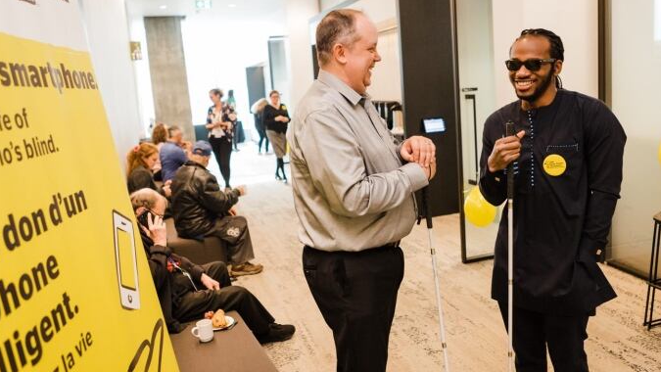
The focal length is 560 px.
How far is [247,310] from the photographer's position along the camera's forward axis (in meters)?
3.48

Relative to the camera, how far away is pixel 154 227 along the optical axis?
3.16 m

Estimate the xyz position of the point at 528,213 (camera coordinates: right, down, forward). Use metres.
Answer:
(0.74, 0.10, 2.08)

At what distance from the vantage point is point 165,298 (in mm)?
3000

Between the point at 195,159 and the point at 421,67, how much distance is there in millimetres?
2767

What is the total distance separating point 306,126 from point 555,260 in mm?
1022

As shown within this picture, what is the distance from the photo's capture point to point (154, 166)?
6.35 m

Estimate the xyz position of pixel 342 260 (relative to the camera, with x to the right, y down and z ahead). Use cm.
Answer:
(4, 25, 186)

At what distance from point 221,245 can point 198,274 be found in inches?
55.0

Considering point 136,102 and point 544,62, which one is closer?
point 544,62

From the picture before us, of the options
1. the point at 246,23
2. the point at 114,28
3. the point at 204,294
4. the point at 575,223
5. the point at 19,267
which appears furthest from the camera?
the point at 246,23

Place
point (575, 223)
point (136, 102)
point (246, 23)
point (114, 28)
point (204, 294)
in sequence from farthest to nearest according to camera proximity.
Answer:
point (246, 23) > point (136, 102) > point (114, 28) > point (204, 294) > point (575, 223)

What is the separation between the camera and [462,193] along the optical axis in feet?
15.5

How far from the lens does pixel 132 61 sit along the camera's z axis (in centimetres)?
1046

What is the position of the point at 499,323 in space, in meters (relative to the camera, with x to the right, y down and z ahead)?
(1.09, 0.89, 3.59)

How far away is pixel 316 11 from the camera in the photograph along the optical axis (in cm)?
1140

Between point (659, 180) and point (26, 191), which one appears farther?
point (659, 180)

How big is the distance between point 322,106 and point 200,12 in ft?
40.7

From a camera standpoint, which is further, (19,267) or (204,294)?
(204,294)

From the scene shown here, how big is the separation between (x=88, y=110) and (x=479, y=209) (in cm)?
337

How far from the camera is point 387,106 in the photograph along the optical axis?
7.33 meters

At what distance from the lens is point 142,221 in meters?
3.27

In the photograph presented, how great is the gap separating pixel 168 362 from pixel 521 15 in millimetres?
3790
